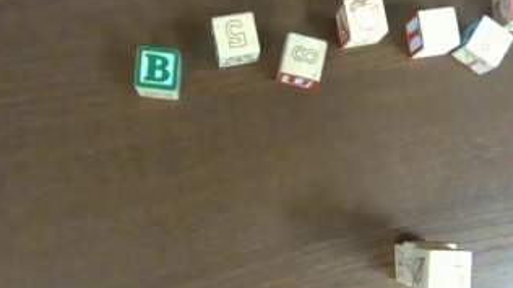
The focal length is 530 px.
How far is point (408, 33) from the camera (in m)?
0.428
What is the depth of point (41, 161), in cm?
39.1
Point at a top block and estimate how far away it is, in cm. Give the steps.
Location: (362, 21)
Opposite edges: (338, 24), (385, 17)
Span in the image = √((385 − 338)² + (24 − 17)²) = 48 px
True span ≈ 3.6 cm
Depth = focal length × true span ÷ span in the image = 530 × 3.6 ÷ 48 = 39.8 cm
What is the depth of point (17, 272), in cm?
38.8
